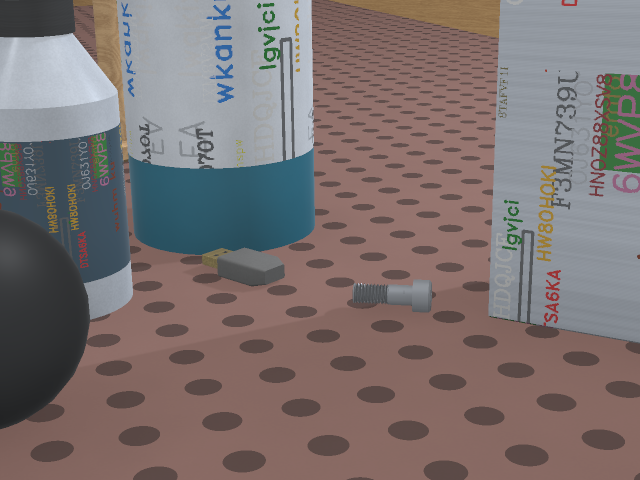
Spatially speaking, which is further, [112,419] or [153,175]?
[153,175]

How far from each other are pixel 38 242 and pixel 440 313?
0.162 metres

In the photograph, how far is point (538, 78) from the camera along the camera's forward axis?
351 millimetres

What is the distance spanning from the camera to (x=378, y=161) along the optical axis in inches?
24.62

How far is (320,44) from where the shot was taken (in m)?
1.167

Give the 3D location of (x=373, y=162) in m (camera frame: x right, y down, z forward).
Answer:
(0.033, -0.047, 0.623)

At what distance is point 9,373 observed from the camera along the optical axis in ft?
0.914

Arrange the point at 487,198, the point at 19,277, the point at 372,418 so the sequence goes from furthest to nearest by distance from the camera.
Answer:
1. the point at 487,198
2. the point at 372,418
3. the point at 19,277

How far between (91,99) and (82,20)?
1.154m

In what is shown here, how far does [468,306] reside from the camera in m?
0.397

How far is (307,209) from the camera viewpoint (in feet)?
1.582

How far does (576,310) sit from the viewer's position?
1.206 ft

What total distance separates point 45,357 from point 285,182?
19.8 centimetres

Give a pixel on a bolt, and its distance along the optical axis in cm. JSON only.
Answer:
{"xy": [396, 294], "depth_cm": 38.9}

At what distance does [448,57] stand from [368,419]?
31.00 inches

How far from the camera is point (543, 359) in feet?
1.146

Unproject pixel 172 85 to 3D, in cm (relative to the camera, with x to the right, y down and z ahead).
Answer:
(-6.3, -6.6, 43.9)

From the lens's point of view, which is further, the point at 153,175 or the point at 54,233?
the point at 153,175
